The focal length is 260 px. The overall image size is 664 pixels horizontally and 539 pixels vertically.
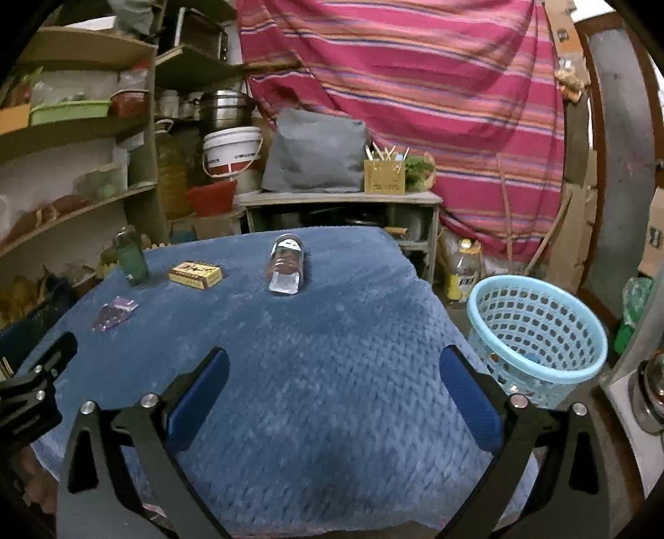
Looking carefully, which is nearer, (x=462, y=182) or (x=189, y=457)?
(x=189, y=457)

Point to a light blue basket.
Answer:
(535,332)

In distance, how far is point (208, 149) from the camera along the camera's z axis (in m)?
1.035

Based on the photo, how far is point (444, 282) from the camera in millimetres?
1218

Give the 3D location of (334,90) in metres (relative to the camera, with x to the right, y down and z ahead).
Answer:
(0.009, -0.918, 1.053)

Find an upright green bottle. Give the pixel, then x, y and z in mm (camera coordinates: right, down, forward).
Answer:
(130, 257), at (-388, -29, 378)

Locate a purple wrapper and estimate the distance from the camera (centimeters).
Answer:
(114, 312), 32.7 centimeters

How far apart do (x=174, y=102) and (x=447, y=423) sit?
156.8cm

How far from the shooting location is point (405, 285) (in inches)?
14.62

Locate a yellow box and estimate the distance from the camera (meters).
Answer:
(196,273), 0.418 meters

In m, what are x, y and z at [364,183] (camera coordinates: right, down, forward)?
(0.118, -0.334, 0.910)

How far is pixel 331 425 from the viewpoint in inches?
7.02

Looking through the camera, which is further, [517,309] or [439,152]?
[439,152]

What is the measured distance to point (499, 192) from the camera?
1.171 m

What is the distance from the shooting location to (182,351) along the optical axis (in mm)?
262

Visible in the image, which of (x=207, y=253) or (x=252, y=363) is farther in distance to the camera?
(x=207, y=253)

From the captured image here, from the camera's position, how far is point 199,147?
108.6 centimetres

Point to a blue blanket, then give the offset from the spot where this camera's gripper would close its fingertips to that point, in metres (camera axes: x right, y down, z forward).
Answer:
(332, 353), offset (-0.002, 0.047, 0.128)

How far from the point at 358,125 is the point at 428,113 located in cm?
47.7

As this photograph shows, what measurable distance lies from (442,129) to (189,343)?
135.7 cm

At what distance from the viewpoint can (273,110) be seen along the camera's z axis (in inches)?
45.06

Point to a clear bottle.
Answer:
[287,265]

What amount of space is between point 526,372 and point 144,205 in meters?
1.266
